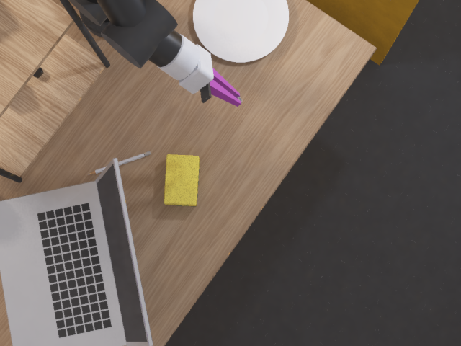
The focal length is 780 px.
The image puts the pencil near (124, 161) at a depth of 1.66 metres.
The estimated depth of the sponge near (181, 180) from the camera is 1.63 metres.
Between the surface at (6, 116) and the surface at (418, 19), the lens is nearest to the surface at (6, 116).
